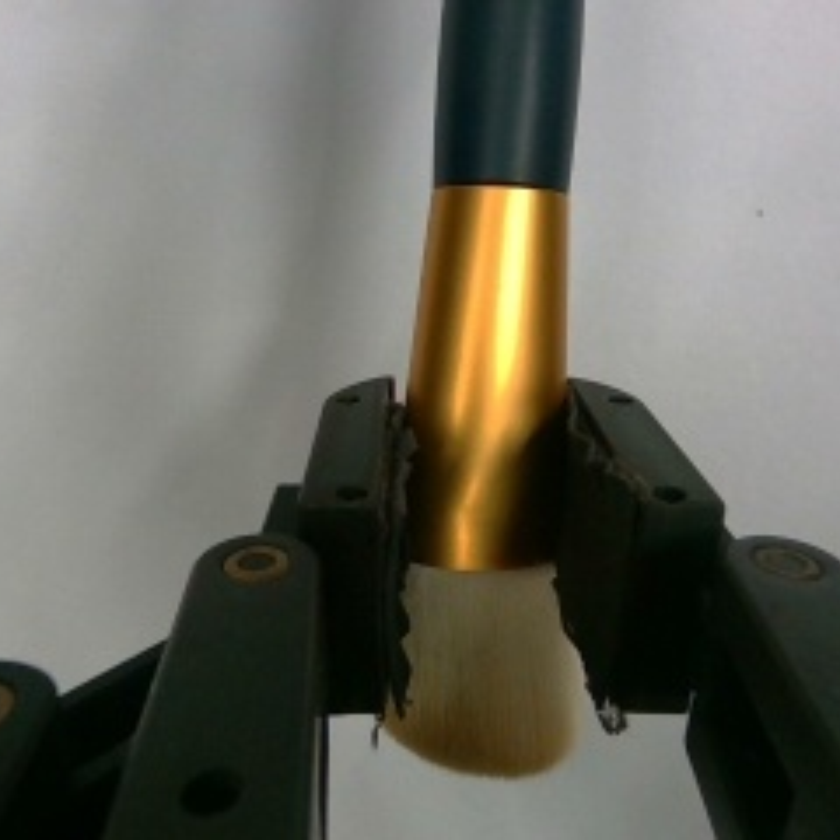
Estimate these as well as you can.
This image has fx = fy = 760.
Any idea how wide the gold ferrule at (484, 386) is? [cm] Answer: 2.0
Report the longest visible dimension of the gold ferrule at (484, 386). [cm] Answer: 4.7
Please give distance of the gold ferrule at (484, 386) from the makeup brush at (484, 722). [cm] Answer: 4.2
